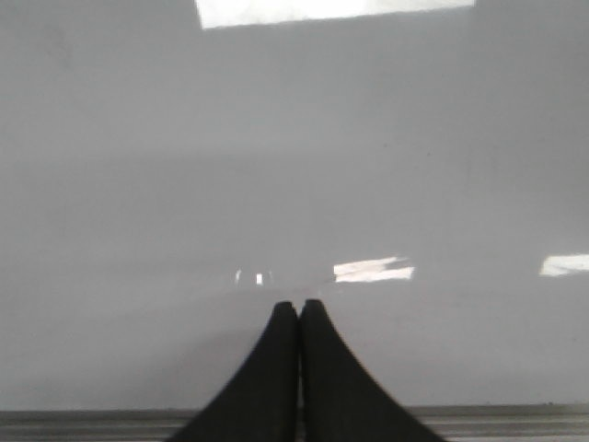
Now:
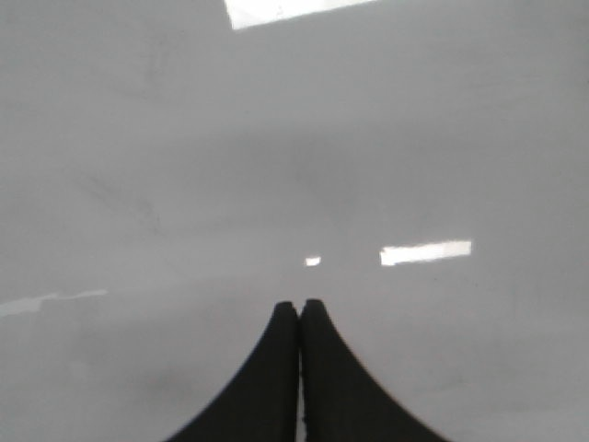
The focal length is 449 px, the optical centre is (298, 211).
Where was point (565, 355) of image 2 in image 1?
[515, 246]
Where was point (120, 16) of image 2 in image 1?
out of view
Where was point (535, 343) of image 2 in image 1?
[484, 230]
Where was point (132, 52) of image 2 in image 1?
out of view
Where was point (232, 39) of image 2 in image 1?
out of view
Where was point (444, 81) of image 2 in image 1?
out of view
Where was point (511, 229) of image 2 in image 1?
[471, 105]
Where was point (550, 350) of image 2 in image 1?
[500, 239]
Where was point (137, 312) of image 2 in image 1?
[35, 162]
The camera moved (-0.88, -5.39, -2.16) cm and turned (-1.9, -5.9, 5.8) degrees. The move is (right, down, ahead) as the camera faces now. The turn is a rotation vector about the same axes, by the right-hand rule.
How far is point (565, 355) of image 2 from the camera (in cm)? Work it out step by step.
In image 1: (515, 246)
Lens distortion: small
Corrected for the turn = (515, 246) rotated by (1.9, 5.9, -5.8) degrees = (577, 207)
Shift in y = 207 − 355 = -148 px
Pixels from centre = 207 − 211 = -4 px
Depth = (focal length × move down − pixels from centre × move ahead) / shift = (449 × (-5.39) − (-4) × (-2.16)) / (-148) = (-2420.11 − 8.64) / (-148) = -2428.75 / (-148) = 16.4 cm
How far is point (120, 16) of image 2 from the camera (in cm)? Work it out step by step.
In image 1: out of view, so can't triangulate
Estimated depth ≈ 18.1 cm
